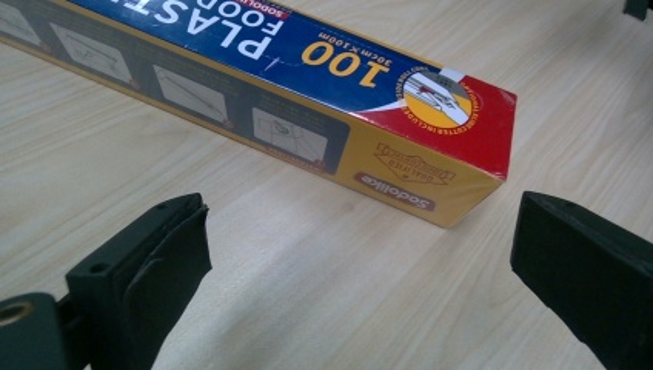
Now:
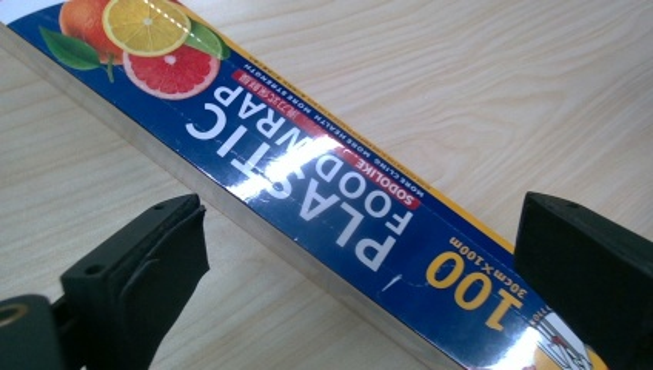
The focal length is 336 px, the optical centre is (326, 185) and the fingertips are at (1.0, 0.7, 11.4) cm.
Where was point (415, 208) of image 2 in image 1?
[285, 18]
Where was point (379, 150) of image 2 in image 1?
out of view
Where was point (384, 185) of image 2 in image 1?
[256, 7]
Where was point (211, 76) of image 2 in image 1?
out of view
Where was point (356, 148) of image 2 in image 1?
out of view
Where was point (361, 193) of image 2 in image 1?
[237, 13]
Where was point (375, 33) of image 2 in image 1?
out of view
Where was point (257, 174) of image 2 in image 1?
[146, 9]
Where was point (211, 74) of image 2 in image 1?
out of view
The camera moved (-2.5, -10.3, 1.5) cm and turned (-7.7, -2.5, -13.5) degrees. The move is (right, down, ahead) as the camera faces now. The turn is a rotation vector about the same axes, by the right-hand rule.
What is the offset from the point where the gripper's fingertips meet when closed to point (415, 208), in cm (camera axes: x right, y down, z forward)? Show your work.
In image 1: (285, 18)
Lens distortion: small
With the camera's turn undone = (285, 18) rotated by (7.7, 2.5, 13.5) degrees = (346, -46)
Parallax in y = -46 − 208 = -254 px
Pixels from centre = -46 − 185 = -231 px
Depth = (focal length × move down − pixels from centre × move ahead) ÷ parallax = (336 × (-10.3) − (-231) × 1.5) ÷ (-254) = (-3460.8 − (-346.5)) ÷ (-254) = -3114.3 ÷ (-254) = 12.3 cm
Right of the camera = (x − centre x) × depth ÷ focal length = (415 − 326) × 12.3 ÷ 336 = 3.3 cm
Down from the camera = (y − centre y) × depth ÷ focal length = (208 − 185) × 12.3 ÷ 336 = 0.8 cm
From the fingertips = (right, down, depth) − fingertips = (3.3, 0.8, 12.3) − (1.0, 0.7, 11.4) = (2.3, 0.1, 0.9) cm
Would the fingertips close on that exact spot? maybe
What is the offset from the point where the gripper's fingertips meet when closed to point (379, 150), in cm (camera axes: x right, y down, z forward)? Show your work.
In image 1: out of view, so can't triangulate
Depth ≈ 12.9 cm
Right of the camera = (x − centre x) × depth ÷ focal length = (379 − 326) × 12.9 ÷ 336 = 2.0 cm
Down from the camera = (y − centre y) × depth ÷ focal length = (150 − 185) × 12.9 ÷ 336 = -1.3 cm
From the fingertips = (right, down, depth) − fingertips = (2.0, -1.3, 12.9) − (1.0, 0.7, 11.4) = (1.0, -2.0, 1.5) cm
Would the fingertips close on that exact spot? no
